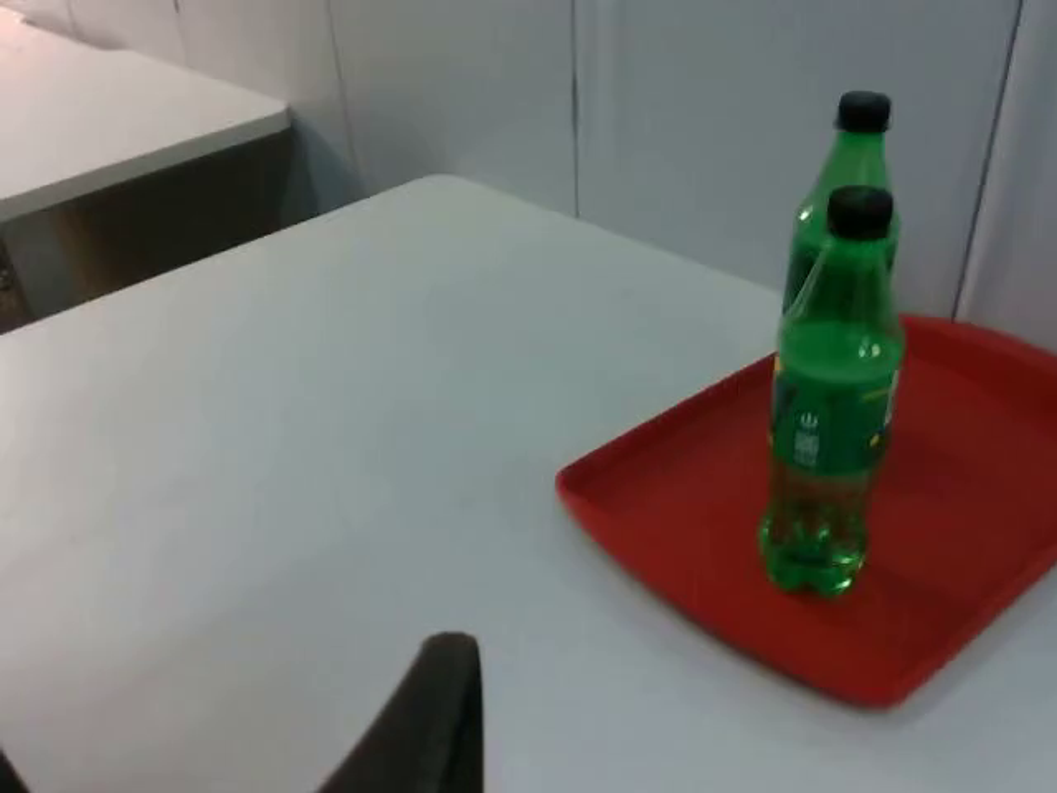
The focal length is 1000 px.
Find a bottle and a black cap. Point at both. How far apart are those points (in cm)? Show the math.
Bottle: pixel (843, 342), depth ≈ 50.2 cm
Black cap: pixel (861, 210), depth ≈ 48.2 cm
Difference in the image plane ≈ 6.1 cm
Depth difference = 50.2 - 48.2 = 2.0 cm
Total distance = √(difference in the image plane² + depth difference²) = √(6.1² + 2.0²) = 6.4 cm
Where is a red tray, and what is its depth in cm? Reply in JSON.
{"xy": [669, 496], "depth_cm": 67.0}
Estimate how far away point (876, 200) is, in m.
0.483
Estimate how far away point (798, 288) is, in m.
0.542
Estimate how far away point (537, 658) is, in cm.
56.4
